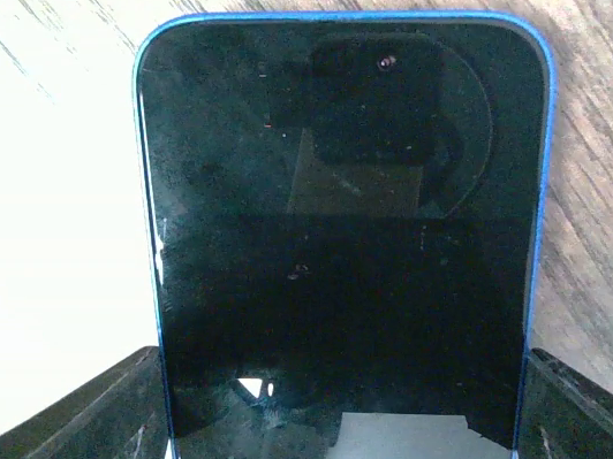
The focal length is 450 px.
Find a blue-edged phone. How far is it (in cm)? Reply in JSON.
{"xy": [343, 163], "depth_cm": 7.9}
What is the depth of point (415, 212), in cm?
8.0
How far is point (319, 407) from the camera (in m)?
0.089
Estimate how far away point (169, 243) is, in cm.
8.3
